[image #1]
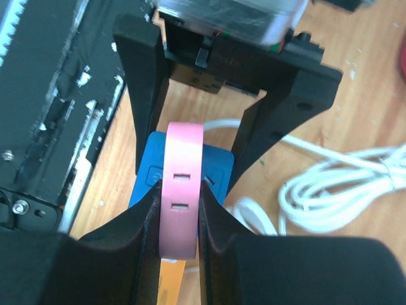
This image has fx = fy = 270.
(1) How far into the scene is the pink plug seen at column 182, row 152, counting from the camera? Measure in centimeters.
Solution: approximately 11.7 cm
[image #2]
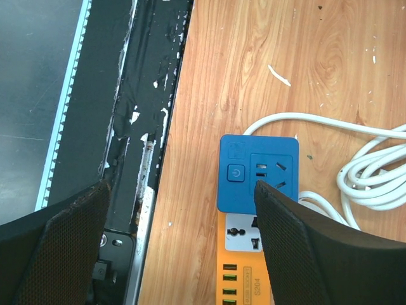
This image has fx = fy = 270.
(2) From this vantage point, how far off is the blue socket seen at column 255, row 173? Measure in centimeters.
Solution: approximately 20.4 cm
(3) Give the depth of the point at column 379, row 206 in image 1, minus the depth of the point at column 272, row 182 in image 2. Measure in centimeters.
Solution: 8.9 cm
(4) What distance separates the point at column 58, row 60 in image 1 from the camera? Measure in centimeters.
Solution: approximately 26.0 cm
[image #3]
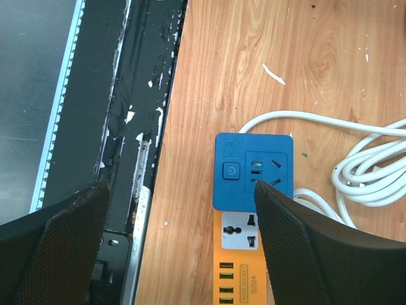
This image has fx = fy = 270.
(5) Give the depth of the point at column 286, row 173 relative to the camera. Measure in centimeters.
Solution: approximately 20.4 cm
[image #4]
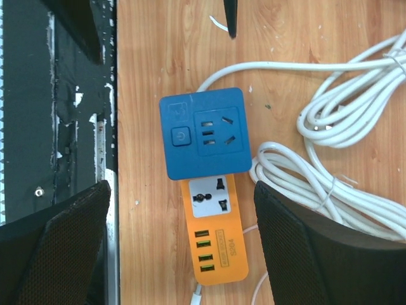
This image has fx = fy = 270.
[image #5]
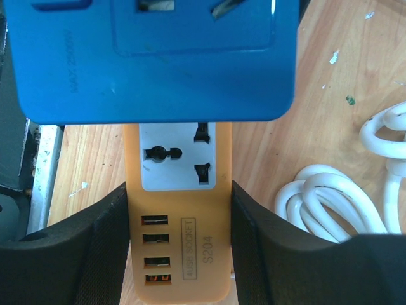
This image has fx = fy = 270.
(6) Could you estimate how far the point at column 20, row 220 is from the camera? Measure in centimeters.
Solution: approximately 17.2 cm
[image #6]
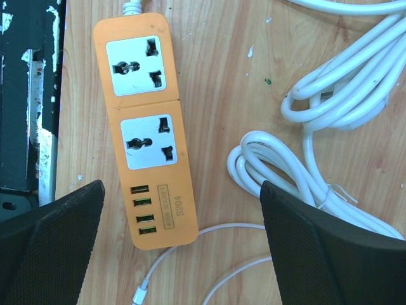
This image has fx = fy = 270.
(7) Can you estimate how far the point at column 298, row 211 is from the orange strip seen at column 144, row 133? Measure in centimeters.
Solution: approximately 11.4 cm
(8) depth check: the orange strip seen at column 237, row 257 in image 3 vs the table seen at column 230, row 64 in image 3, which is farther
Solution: the table
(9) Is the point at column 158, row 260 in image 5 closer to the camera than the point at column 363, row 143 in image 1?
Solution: yes
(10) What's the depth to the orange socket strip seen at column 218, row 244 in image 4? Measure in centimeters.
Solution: approximately 24.5 cm
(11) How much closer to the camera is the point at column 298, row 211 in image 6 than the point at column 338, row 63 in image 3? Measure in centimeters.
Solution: 21.1 cm
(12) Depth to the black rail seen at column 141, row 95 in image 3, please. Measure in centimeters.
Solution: approximately 30.7 cm
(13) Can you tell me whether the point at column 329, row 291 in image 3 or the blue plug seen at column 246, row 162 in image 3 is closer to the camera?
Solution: the point at column 329, row 291 in image 3
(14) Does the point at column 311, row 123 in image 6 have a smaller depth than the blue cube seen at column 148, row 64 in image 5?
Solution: no
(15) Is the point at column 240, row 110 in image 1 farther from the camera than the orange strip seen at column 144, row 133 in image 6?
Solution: yes
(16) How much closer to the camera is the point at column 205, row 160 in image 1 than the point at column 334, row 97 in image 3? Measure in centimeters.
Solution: 12.6 cm
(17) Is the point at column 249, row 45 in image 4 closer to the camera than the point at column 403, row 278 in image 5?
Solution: no
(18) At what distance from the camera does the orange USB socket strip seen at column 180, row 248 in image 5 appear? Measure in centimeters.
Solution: approximately 13.2 cm
